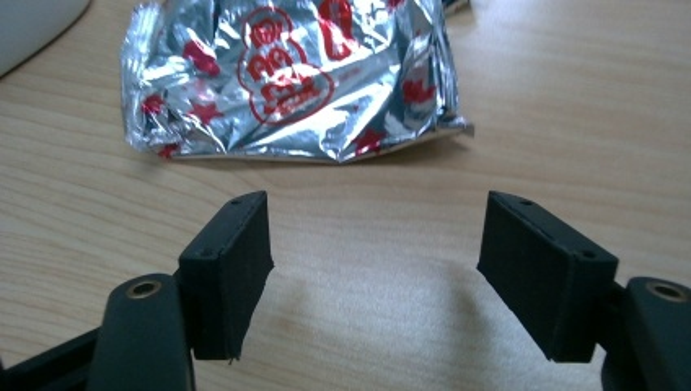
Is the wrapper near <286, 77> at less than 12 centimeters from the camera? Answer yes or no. No.
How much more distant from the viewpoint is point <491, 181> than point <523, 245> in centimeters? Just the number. 6.1
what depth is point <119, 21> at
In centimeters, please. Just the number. 21.7
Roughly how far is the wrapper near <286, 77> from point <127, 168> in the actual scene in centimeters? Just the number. 8.1
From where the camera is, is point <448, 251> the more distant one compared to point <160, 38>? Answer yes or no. No.
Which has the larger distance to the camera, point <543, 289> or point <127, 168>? point <127, 168>
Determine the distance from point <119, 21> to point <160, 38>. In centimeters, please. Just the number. 7.1
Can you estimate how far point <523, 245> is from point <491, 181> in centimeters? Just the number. 6.6
